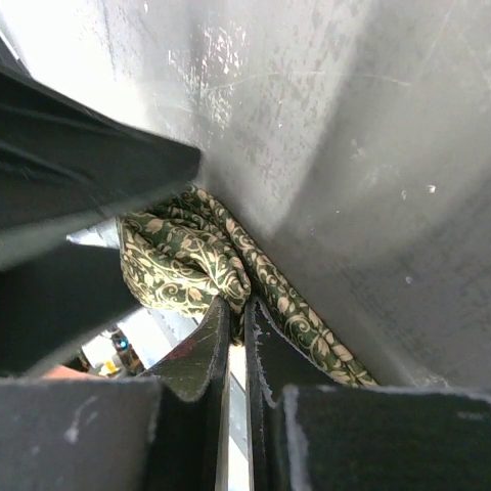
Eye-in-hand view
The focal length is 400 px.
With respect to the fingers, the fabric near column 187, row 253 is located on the left.
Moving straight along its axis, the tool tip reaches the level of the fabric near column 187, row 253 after 0.6 cm.
